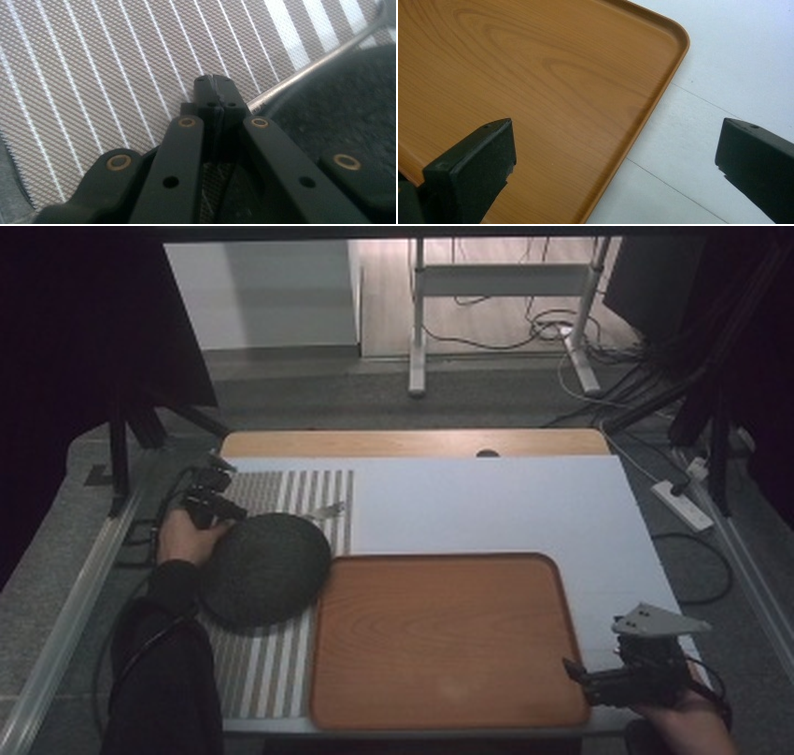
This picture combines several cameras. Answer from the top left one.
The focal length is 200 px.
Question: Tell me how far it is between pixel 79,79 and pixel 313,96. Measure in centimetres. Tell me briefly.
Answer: The Euclidean distance from pixel 79,79 to pixel 313,96 measures 12.2 cm.

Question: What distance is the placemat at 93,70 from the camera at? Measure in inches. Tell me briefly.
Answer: The placemat at 93,70 lies at roughly 4.1 in from the camera.

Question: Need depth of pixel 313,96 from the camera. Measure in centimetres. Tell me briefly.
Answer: The distance between the lens and pixel 313,96 is 10.6 cm.

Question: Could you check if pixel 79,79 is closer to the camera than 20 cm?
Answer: Yes.

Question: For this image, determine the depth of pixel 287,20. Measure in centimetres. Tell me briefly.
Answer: The range from the camera to pixel 287,20 is 11.8 cm.

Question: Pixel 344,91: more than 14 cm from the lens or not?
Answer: No.

